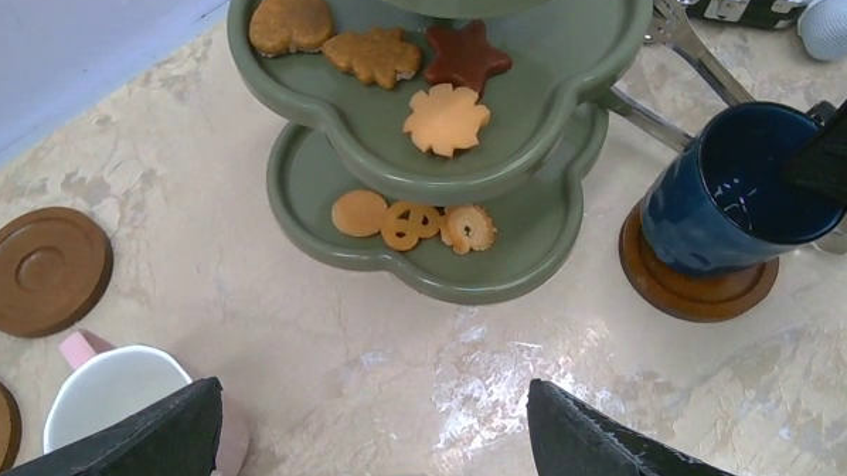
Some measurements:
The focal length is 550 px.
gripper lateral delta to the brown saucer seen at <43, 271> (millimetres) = left 276
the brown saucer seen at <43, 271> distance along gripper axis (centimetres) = 22.8
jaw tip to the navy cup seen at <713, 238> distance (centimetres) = 26.7
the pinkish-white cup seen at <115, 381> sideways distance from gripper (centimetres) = left 15.0
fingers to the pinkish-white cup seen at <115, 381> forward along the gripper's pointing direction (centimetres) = 8.9
